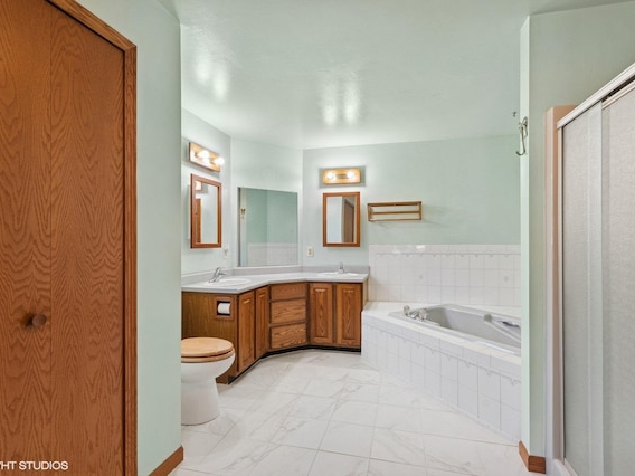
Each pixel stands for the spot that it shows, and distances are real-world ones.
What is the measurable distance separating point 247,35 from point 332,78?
2.24ft

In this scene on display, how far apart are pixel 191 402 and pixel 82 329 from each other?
111 cm

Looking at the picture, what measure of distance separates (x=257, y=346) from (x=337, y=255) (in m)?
1.44

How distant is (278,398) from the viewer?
7.72 ft

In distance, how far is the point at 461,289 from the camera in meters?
3.37

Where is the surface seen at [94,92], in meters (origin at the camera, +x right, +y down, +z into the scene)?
(-0.86, -0.57, 1.27)

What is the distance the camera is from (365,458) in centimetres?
167

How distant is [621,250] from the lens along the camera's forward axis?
1049mm

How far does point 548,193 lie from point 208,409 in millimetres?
2363

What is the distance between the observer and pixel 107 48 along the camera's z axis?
132cm

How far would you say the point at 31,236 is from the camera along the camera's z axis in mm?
1061

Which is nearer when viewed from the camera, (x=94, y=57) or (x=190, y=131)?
(x=94, y=57)

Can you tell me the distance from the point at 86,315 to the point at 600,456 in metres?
2.03

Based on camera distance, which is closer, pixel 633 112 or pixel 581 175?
pixel 633 112

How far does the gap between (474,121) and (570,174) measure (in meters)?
1.81

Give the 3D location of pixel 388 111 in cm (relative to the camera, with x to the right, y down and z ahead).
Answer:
(64, -114, 278)

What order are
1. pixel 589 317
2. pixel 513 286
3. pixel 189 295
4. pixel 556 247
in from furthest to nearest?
pixel 513 286, pixel 189 295, pixel 556 247, pixel 589 317

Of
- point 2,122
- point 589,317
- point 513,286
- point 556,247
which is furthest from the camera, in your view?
point 513,286

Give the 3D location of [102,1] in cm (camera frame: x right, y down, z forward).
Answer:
(-84, -93, 128)

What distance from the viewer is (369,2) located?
151 cm

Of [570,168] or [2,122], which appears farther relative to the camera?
[570,168]

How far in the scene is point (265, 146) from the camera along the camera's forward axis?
12.3 feet

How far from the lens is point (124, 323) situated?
1.40 m
